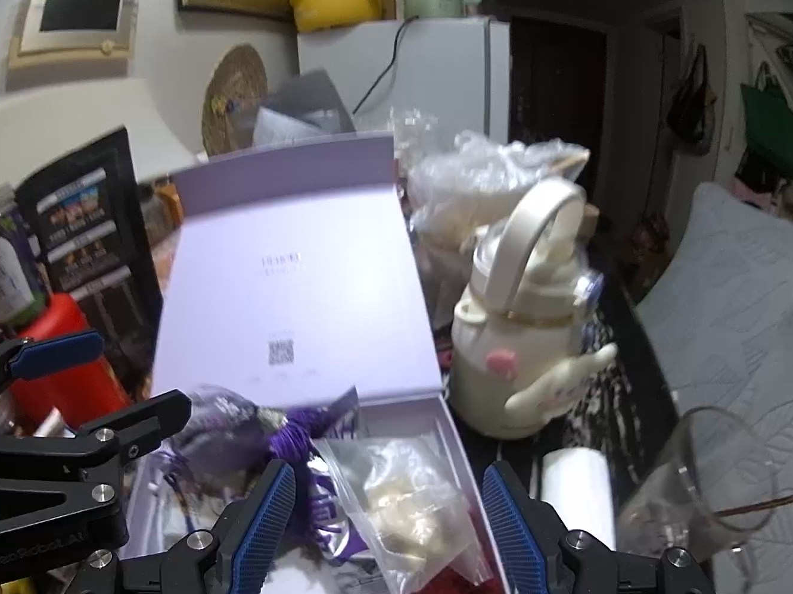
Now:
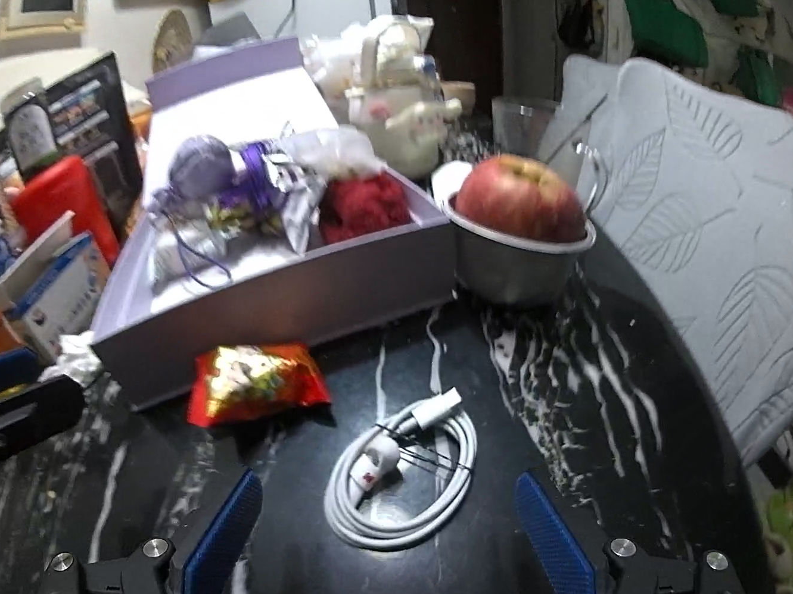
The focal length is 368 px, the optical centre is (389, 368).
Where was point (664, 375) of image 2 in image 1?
out of view
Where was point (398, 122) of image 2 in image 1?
[527, 396]
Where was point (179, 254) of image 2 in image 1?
hidden
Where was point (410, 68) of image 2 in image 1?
[566, 296]
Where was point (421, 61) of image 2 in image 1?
[585, 283]
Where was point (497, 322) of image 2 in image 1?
out of view
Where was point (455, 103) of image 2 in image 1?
[608, 349]
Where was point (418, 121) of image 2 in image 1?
[555, 393]
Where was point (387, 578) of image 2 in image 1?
out of view
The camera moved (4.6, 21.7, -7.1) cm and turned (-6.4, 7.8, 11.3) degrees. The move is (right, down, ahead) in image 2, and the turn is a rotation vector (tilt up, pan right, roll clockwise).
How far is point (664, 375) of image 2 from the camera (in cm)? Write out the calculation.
In image 1: out of view, so can't triangulate
Depth ~ 17.7 cm
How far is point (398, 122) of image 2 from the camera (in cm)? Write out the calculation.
In image 1: (527, 396)
Lens distortion: too large to triangulate
Depth ~ 29.7 cm
